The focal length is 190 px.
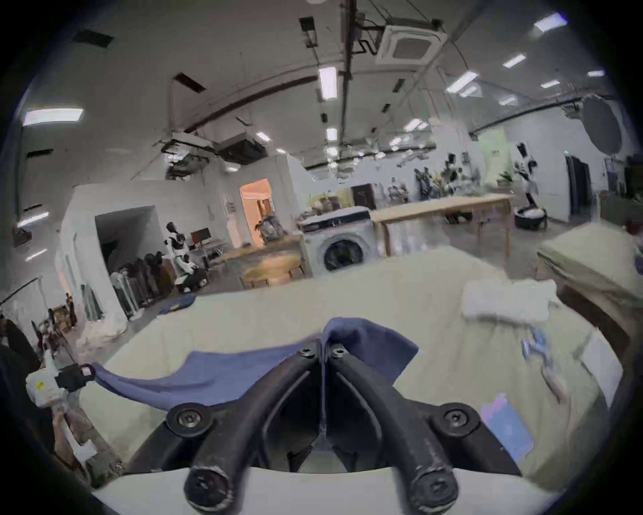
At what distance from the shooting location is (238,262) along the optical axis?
5.866ft

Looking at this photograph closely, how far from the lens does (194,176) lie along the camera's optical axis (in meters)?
5.40

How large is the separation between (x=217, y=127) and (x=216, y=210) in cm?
311.1

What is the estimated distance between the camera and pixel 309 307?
781 mm

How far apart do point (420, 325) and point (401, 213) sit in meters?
1.36

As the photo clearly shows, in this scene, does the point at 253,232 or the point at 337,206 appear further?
the point at 253,232

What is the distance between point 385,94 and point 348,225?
823.0cm

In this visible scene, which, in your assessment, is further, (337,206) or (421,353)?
(337,206)

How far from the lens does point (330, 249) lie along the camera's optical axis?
1.64 metres

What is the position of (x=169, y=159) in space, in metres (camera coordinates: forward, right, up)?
(4.159, -4.722, 3.064)

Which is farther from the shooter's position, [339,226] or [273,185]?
[273,185]

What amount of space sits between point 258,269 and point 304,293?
139.9 cm

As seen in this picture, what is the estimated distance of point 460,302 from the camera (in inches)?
20.38

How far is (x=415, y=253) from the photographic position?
1.05 m

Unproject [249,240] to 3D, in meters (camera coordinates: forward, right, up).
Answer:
(6.690, -2.638, 0.639)

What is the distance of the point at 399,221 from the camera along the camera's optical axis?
1498 mm

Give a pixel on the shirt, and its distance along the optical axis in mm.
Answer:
(226, 373), 474 mm

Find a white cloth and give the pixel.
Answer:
(507,300)

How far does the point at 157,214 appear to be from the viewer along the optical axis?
378.2 centimetres
